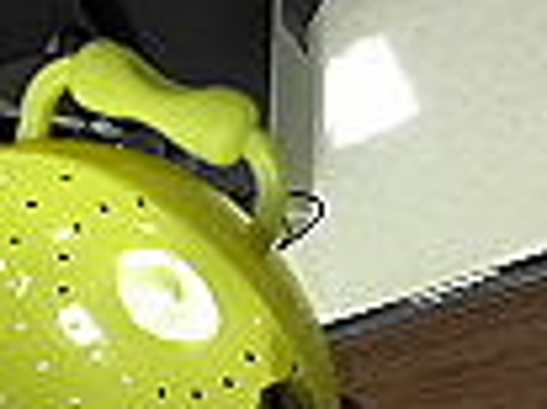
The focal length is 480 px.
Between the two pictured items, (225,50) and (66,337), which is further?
(225,50)

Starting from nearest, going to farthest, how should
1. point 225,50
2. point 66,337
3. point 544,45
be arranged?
point 66,337 → point 225,50 → point 544,45

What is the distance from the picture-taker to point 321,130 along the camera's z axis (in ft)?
2.663

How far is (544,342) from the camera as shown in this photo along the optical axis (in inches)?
33.59

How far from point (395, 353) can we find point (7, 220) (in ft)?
2.872

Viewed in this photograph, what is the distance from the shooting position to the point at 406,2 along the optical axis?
2.376ft

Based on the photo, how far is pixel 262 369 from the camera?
0.155m

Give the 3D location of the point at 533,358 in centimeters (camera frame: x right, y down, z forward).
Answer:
(43.7, 26.1, 86.6)

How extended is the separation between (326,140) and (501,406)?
58.3cm

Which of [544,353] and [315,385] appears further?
[544,353]

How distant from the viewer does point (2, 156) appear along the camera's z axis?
0.455 feet

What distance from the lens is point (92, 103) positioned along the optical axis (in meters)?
0.137

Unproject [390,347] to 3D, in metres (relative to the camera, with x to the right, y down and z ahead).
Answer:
(0.212, 0.264, 0.917)

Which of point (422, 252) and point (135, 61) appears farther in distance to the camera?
point (422, 252)

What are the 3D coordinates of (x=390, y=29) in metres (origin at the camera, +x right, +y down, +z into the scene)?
(0.175, -0.266, 0.739)

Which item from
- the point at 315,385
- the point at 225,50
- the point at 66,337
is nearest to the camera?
the point at 315,385

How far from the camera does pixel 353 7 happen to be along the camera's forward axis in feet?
2.422

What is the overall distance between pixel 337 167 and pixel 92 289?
0.693 m

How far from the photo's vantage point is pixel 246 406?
6.04 inches

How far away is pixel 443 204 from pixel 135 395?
732 millimetres

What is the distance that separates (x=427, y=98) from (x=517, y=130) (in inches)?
5.52

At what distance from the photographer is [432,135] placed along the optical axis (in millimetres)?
782

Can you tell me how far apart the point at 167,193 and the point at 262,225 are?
0.097 ft
